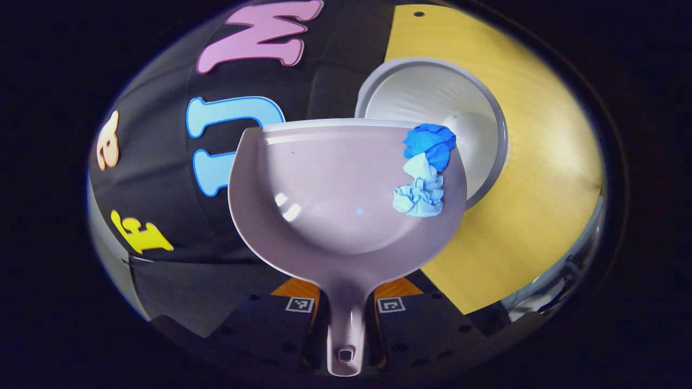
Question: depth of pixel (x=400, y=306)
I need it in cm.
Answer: 6.9 centimeters.

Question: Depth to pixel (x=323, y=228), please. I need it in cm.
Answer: 14.7 centimeters.

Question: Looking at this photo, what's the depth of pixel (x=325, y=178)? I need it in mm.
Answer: 153 millimeters.

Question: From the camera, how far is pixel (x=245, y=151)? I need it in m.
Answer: 0.138 meters.

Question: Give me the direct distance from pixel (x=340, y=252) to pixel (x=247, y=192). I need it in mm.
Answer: 101 millimeters.

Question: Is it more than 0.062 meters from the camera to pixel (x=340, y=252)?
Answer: Yes.

